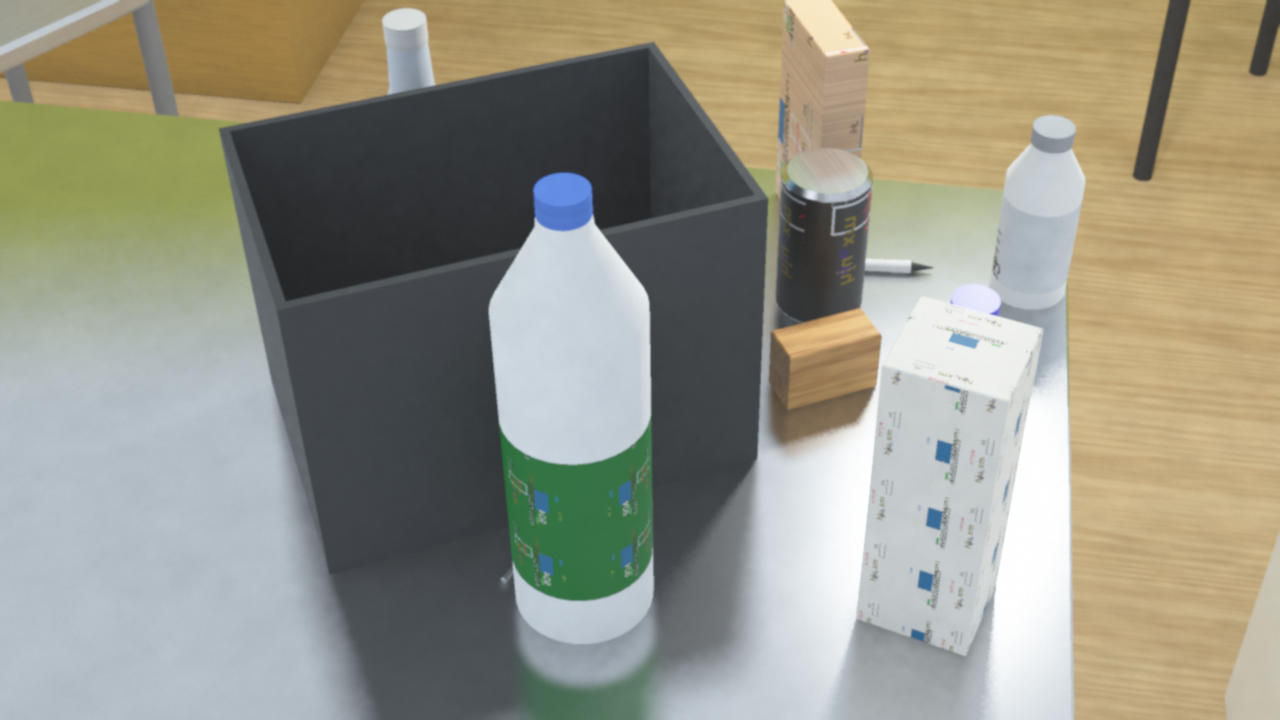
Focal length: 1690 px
dist the bottle at (1039, 218) to the can at (822, 233): 0.16 metres
the can at (822, 233) compared to the box at (944, 470), nearer: the box
depth separation pixel (564, 303) to pixel (1006, 229): 0.37 metres
depth at the bottle at (1039, 218): 1.23 metres
viewer distance to pixel (53, 239): 1.38 metres
farther one between pixel (763, 156) and pixel (1169, 419): pixel (763, 156)
distance from camera to pixel (451, 40): 2.83 metres
Distance (the box at (944, 470), pixel (564, 303)): 0.24 metres
